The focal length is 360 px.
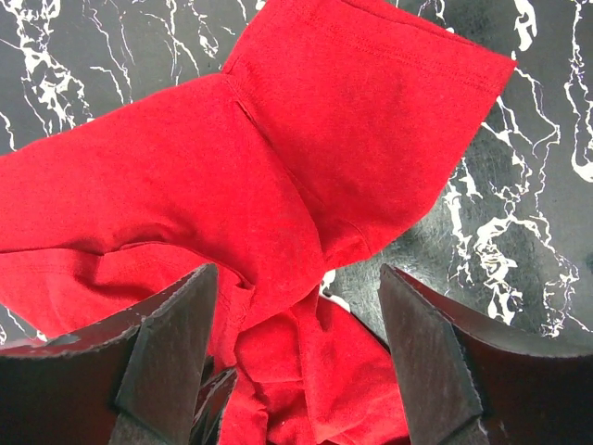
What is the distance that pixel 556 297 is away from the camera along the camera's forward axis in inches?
11.20

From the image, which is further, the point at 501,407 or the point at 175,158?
the point at 175,158

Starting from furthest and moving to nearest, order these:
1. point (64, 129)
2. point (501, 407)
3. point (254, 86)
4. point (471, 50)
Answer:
point (64, 129)
point (254, 86)
point (471, 50)
point (501, 407)

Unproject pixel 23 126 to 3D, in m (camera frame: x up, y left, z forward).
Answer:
(0.098, 0.272, 0.353)

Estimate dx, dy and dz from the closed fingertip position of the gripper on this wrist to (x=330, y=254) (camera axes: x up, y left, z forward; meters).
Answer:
(-0.002, -0.025, 0.134)

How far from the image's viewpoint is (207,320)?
0.13 m

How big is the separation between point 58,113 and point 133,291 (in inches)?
7.26

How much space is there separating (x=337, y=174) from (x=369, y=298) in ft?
0.36

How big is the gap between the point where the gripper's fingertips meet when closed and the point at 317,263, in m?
0.11

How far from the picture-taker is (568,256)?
10.92 inches

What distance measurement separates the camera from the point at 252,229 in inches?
10.76

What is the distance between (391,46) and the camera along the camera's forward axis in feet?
0.89

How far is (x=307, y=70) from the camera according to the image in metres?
0.28

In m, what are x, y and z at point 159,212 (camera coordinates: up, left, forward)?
(0.012, 0.125, 0.321)

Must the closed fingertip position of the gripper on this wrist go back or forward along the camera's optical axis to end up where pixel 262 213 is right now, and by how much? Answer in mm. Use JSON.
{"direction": "forward", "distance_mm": 123}

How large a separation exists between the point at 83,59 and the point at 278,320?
0.29 m

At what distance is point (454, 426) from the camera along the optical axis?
0.08m

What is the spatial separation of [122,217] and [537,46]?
1.177 feet

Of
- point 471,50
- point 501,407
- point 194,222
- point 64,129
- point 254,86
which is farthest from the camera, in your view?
point 64,129

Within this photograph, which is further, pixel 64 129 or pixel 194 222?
pixel 64 129

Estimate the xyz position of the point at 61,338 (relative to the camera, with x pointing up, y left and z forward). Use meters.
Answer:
(-0.024, 0.051, 0.076)

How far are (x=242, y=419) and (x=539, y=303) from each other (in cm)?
27.6

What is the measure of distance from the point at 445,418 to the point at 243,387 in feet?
0.92

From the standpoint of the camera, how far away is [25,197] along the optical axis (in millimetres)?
327

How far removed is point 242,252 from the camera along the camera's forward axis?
0.29 metres

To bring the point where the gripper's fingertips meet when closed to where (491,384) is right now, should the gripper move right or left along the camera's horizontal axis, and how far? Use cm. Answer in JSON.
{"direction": "right", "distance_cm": 3.5}

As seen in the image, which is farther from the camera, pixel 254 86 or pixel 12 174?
pixel 12 174
